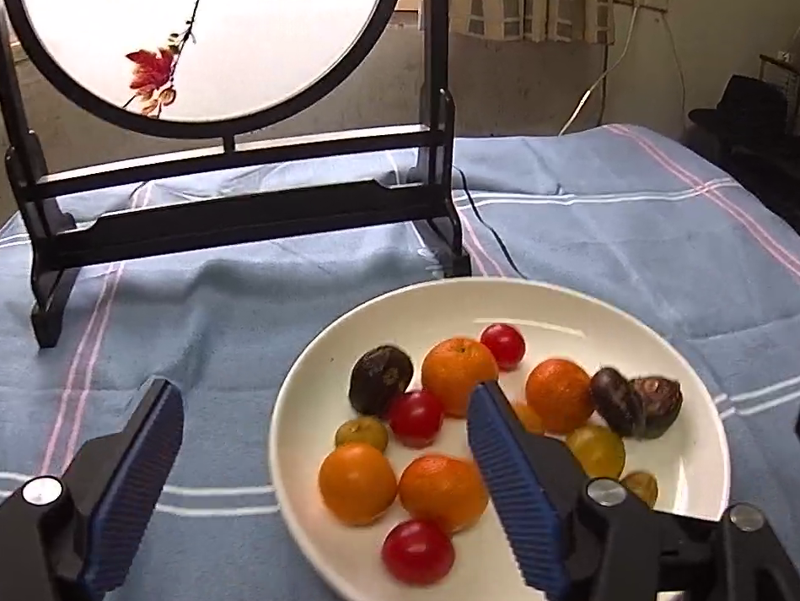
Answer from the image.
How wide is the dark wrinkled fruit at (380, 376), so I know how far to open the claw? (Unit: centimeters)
Somewhere near 2.8 cm.

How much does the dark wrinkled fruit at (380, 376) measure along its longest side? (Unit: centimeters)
It's 4.1 cm long.

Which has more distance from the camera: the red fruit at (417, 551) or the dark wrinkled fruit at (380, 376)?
I'd go with the dark wrinkled fruit.

